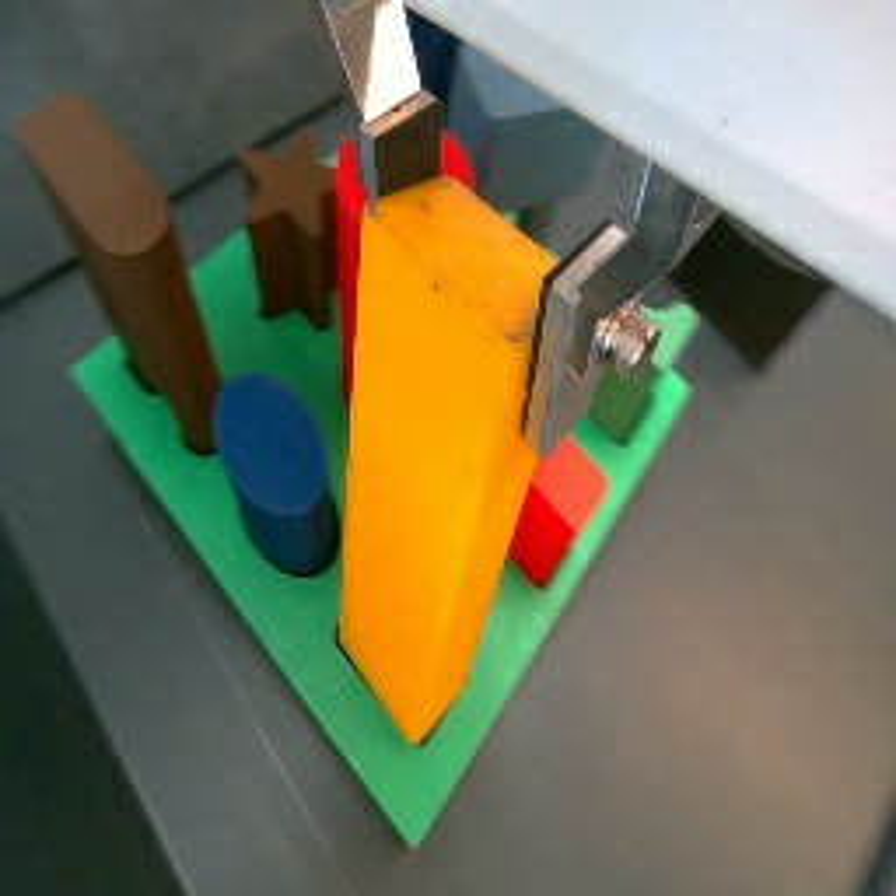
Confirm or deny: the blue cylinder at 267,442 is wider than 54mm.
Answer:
no
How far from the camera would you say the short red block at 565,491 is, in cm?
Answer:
22.3cm
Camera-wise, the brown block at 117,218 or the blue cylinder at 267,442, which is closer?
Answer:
the brown block
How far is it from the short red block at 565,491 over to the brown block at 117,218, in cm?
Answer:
18.2cm
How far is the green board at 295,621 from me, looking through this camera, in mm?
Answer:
246mm
